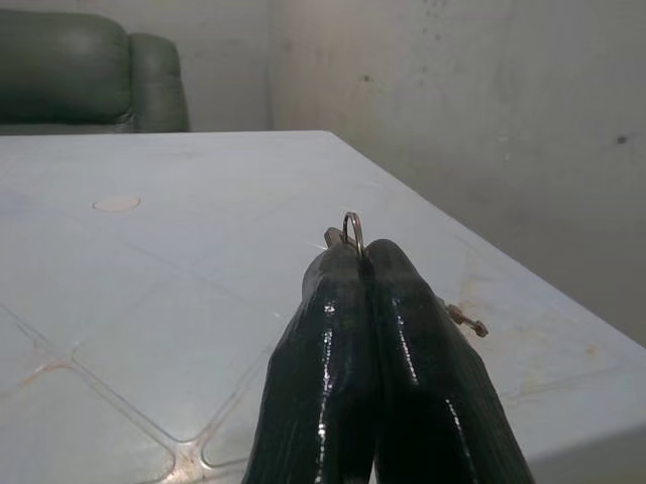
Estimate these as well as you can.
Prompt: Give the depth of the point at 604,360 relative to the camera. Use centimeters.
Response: 25.9

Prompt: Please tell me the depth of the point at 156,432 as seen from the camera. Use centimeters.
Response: 20.2

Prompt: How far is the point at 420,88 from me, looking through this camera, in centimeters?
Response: 75.0

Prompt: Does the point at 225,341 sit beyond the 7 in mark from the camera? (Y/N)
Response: Y.

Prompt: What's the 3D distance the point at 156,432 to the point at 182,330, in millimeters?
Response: 79

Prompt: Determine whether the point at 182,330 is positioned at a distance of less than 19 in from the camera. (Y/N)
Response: Y.

